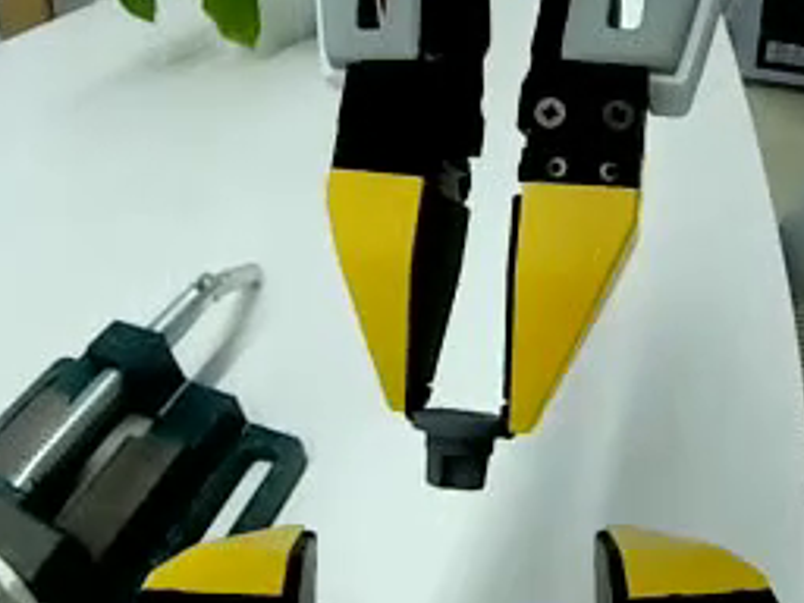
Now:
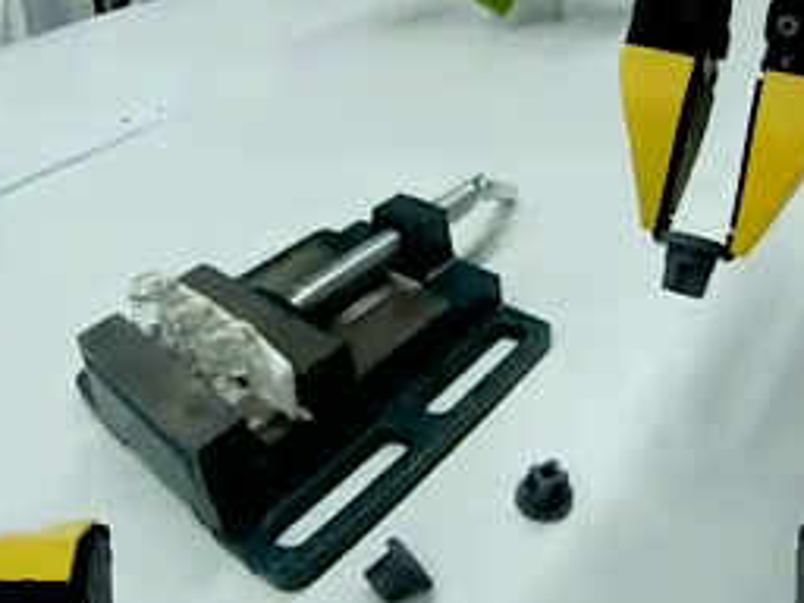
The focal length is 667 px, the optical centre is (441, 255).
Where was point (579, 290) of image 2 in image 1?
[335, 380]
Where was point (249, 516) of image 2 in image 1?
out of view
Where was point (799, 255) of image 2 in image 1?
hidden
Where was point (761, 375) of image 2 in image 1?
[551, 445]
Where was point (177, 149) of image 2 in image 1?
out of view
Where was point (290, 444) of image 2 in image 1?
out of view
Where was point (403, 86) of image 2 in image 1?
[148, 151]
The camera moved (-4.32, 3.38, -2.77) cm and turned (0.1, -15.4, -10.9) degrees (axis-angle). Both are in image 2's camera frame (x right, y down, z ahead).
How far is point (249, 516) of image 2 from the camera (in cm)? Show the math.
Same point in image 1: out of view, so can't triangulate
Depth: about 18.6 cm
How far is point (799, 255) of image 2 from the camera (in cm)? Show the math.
Same point in image 1: hidden, so can't triangulate
Depth: about 32.0 cm
